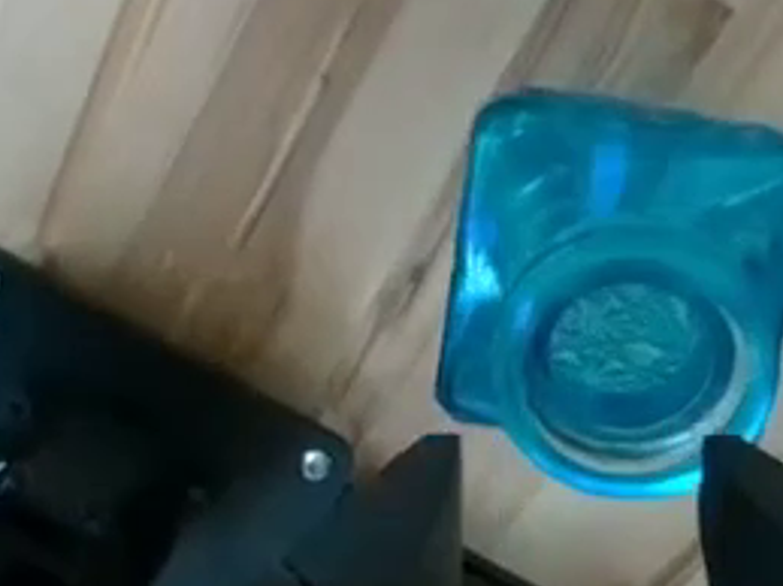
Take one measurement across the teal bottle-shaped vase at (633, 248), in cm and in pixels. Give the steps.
Physical size ≈ 6.9 cm
Edges: (593, 490), (657, 108)
Apparent size = √((657 − 593)² + (490 − 108)²) = 387 px
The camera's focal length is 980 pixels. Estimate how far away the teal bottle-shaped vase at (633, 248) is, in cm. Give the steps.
Distance = focal length × physical size ÷ apparent size = 980 × 6.9 ÷ 387 = 17.5 cm
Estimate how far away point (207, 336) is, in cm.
29.8
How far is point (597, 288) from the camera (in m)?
0.15
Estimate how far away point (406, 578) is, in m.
0.07
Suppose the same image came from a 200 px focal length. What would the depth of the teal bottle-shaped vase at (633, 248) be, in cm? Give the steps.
Distance = focal length × physical size ÷ apparent size = 200 × 6.9 ÷ 387 = 3.6 cm
